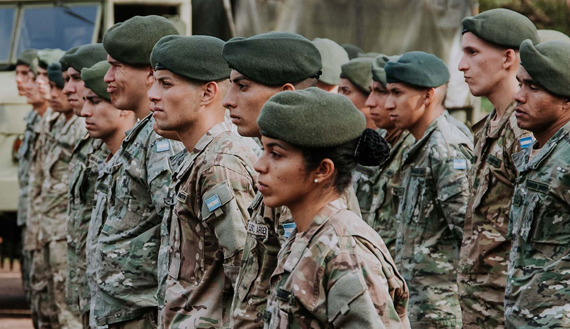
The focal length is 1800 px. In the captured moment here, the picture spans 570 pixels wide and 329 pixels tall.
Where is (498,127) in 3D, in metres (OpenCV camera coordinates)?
(1.13, -0.20, 9.56)

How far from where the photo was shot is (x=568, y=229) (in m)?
7.71

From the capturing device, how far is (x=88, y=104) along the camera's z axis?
36.4 ft

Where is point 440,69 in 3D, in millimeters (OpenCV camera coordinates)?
(968, -588, 11173)

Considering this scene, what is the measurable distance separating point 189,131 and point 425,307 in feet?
8.19

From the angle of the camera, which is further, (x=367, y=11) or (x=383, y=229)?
(x=367, y=11)

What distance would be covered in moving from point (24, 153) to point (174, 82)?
31.2ft

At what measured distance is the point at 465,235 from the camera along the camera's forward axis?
9616mm

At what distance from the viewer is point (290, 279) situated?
5803 millimetres

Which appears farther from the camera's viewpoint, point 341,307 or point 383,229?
point 383,229

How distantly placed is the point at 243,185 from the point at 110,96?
7.50 ft

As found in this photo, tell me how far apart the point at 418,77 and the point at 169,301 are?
367 centimetres

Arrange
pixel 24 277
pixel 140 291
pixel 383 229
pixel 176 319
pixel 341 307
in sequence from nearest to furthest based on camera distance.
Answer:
pixel 341 307 < pixel 176 319 < pixel 140 291 < pixel 383 229 < pixel 24 277

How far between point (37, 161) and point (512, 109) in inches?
311

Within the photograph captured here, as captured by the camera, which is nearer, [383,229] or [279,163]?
[279,163]

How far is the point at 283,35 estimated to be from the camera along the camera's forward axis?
7.85 metres

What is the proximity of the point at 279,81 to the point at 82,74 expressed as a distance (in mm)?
3644

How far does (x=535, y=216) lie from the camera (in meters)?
7.91

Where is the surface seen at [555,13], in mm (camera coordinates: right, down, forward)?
(4537, -2534, 30171)

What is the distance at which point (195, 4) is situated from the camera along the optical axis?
2060 cm

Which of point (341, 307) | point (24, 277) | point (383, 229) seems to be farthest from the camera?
point (24, 277)

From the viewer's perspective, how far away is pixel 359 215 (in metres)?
6.28

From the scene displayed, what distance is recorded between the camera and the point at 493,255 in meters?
9.36
